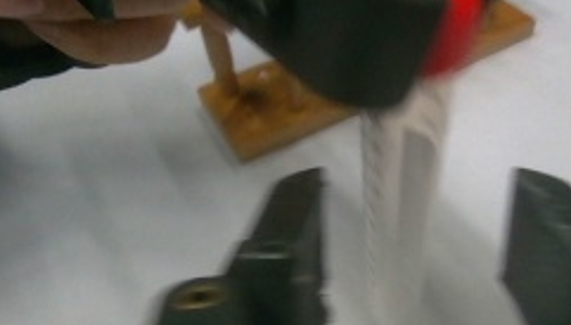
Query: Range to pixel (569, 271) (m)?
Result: 0.070 m.
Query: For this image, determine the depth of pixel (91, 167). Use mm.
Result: 334 mm.
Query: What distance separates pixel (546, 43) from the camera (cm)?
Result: 36.1 cm.
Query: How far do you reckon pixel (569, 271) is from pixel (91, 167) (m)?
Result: 0.307 m.
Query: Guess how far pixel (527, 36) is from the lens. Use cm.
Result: 36.7 cm.
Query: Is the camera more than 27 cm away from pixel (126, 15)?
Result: No.
